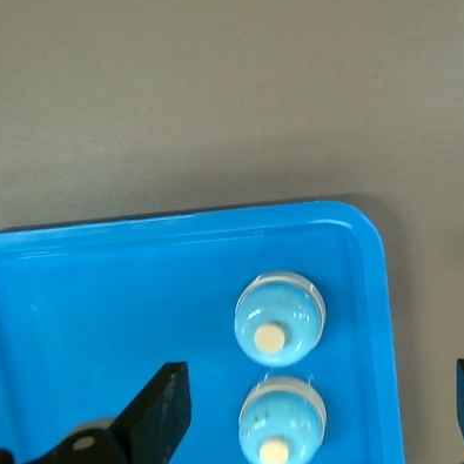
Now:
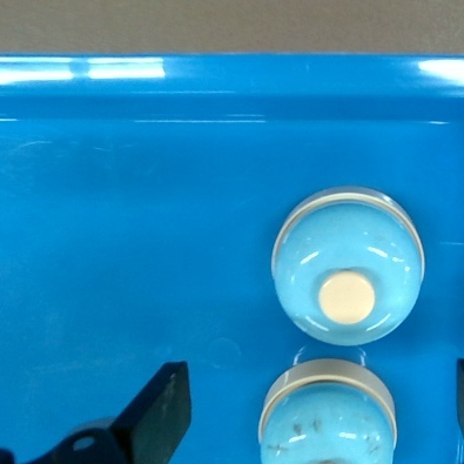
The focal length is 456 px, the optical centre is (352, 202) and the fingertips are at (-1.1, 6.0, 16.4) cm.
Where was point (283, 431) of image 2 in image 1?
[249, 421]
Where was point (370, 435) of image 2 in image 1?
[300, 419]
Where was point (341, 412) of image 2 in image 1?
[281, 407]
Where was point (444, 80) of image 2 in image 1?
[313, 214]
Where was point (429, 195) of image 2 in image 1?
[324, 270]
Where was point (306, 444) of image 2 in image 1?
[261, 428]
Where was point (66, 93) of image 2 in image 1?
[110, 238]
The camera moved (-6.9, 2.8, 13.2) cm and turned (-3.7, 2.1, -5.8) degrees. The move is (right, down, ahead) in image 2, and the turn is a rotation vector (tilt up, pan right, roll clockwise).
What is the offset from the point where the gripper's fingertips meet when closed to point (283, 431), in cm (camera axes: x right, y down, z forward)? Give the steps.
Match in image 1: (249, 421)
Lens distortion: small
With the camera's turn undone = (249, 421) rotated by (3.7, -2.1, 5.8) degrees = (215, 376)
Parallax in x = 215 - 283 = -68 px
Pixels from centre = 215 - 352 = -137 px
Depth = (focal length · move right - pixels from centre · move ahead) / parallax = (456 · (-6.9) - (-137) · 13.2) / (-68) = (-3146.4 - (-1808.4)) / (-68) = -1338 / (-68) = 19.7 cm
Right of the camera = (x - centre x) · depth / focal length = (283 - 352) · 19.7 / 456 = -3.0 cm
Down from the camera = (y - centre y) · depth / focal length = (431 - 202) · 19.7 / 456 = 9.9 cm
Offset = (right, down, depth) - fingertips = (-3.0, 9.9, 19.7) - (-1.1, 6.0, 16.4) = (-1.9, 3.9, 3.3) cm
If I closed now, would that point be between the fingertips? no
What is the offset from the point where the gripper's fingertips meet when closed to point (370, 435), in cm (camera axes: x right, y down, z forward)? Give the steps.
Match in image 1: (300, 419)
Lens distortion: small
With the camera's turn undone = (300, 419) rotated by (3.7, -2.1, 5.8) degrees = (265, 378)
Parallax in x = 265 - 370 = -105 px
Pixels from centre = 265 - 352 = -87 px
Depth = (focal length · move right - pixels from centre · move ahead) / parallax = (456 · (-6.9) - (-87) · 13.2) / (-105) = (-3146.4 - (-1148.4)) / (-105) = -1998 / (-105) = 19.0 cm
Right of the camera = (x - centre x) · depth / focal length = (370 - 352) · 19.0 / 456 = 0.8 cm
Down from the camera = (y - centre y) · depth / focal length = (435 - 202) · 19.0 / 456 = 9.7 cm
Offset = (right, down, depth) - fingertips = (0.8, 9.7, 19.0) - (-1.1, 6.0, 16.4) = (1.9, 3.7, 2.6) cm
If I closed now, would that point be between the fingertips? no
